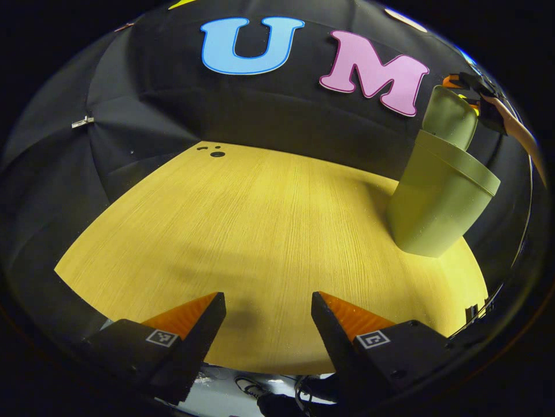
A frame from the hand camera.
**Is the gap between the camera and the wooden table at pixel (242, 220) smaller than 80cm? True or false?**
true

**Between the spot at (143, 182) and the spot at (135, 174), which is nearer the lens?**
the spot at (143, 182)

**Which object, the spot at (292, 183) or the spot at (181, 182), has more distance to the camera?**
the spot at (292, 183)

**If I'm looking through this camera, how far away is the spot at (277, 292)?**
about 24.1cm

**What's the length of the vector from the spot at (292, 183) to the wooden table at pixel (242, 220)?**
about 22.5cm

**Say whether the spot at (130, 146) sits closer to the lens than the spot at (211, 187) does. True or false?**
false

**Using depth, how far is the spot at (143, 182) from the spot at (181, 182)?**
about 12.6cm

